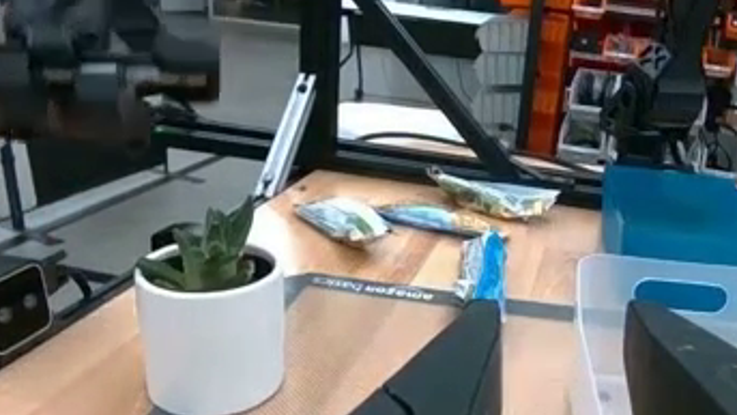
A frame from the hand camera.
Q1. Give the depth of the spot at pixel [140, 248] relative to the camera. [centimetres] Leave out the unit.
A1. 277

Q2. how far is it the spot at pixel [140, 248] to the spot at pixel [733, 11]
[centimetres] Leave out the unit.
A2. 227

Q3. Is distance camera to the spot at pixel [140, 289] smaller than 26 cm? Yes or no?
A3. no

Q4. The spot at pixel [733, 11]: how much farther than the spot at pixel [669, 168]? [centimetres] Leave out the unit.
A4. 147

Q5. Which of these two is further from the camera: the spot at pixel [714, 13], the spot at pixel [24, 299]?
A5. spot at pixel [714, 13]

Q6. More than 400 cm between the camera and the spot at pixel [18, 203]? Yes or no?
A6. no

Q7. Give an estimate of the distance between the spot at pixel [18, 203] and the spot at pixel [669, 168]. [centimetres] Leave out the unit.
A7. 270

